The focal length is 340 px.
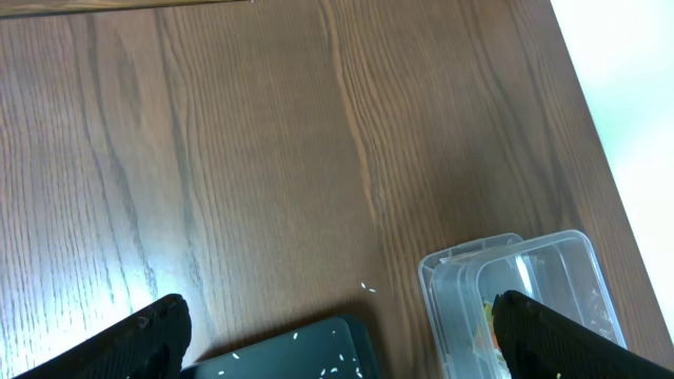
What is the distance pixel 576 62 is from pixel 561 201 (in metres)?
0.211

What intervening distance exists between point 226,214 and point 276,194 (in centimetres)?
5.6

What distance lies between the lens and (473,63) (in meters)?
0.460

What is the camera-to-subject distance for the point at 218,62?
39.2 centimetres

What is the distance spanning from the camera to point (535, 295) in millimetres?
390

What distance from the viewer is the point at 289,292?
0.360 meters

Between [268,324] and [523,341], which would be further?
[268,324]

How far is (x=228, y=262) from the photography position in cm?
35.4

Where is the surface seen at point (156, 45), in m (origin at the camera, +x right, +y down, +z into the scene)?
(-0.206, -0.163, 0.382)

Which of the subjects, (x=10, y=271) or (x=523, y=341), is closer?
(x=523, y=341)

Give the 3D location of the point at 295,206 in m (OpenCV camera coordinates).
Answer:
(-0.048, 0.018, 0.378)

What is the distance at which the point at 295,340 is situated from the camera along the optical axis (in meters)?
0.348

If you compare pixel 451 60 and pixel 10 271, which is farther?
pixel 451 60

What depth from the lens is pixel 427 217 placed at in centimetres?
40.5

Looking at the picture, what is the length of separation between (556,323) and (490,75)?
0.459 m

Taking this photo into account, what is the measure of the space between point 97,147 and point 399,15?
1.291 ft

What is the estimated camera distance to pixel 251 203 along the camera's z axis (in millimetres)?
369

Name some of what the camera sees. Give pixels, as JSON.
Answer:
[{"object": "clear container", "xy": [527, 284]}]
